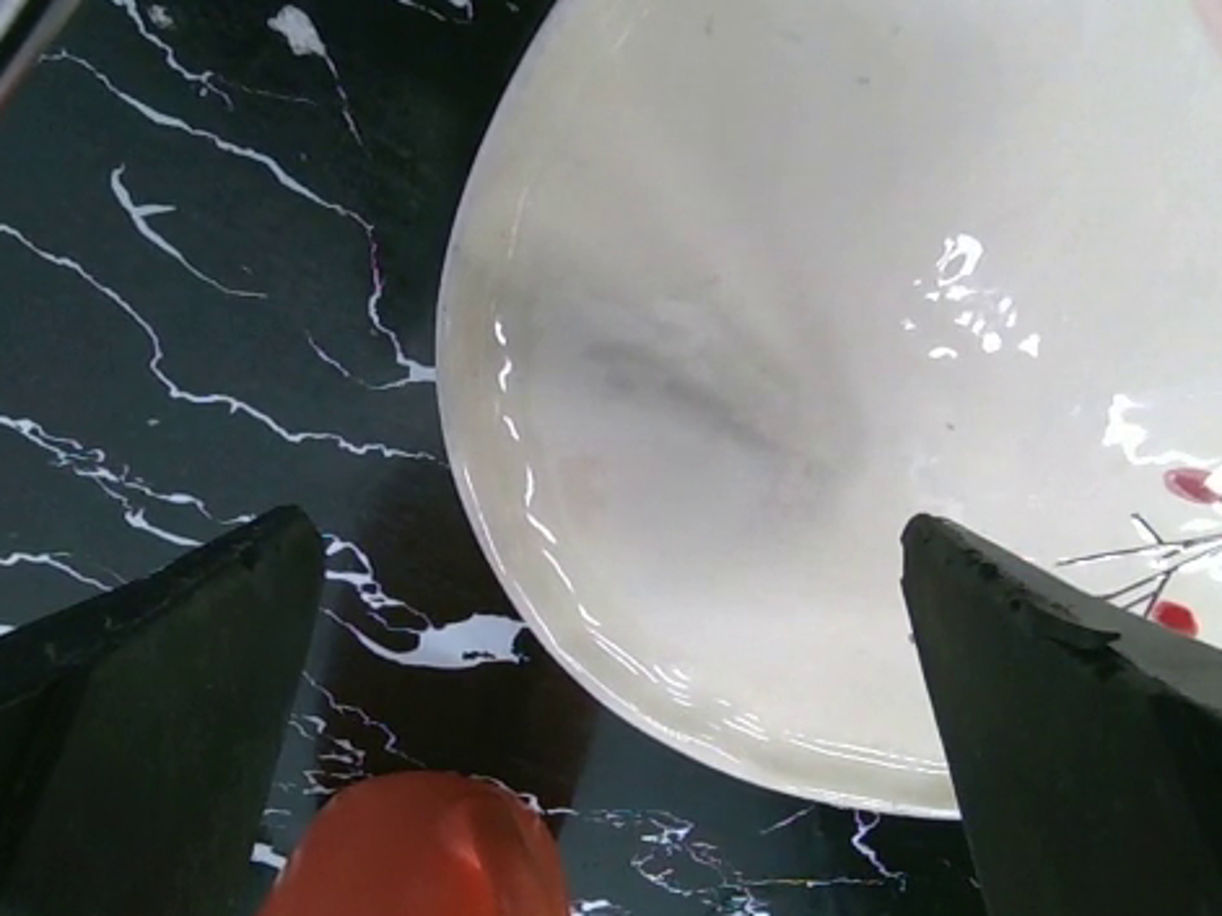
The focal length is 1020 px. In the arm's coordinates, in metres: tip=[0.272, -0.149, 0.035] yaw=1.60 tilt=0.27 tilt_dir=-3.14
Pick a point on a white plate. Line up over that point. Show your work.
White plate: pixel (953, 162)
Going straight down, the gripper lands at: (614, 453)
Error right in the picture ≈ 0.046 m
Error up in the picture ≈ 0.051 m
Picture right, in the arm's axes = (cos(yaw), sin(yaw)) = (cos(1.60), sin(1.60)) = (-0.029, 1.000)
Picture up, in the arm's axes = (-sin(yaw), cos(yaw)) = (-1.000, -0.029)
Move = error right × picture right + error up × picture up = 0.046 × (-0.029, 1.000) + 0.051 × (-1.000, -0.029) = (-0.052, 0.045) m
Goal = tip + move = (0.272, -0.149) + (-0.052, 0.045) = (0.220, -0.104) m
Distance to move = √((-0.052)² + 0.045²) = 0.069 m
Already lined up (within 0.02 m)? 0.069 ≥ 0.02, so no
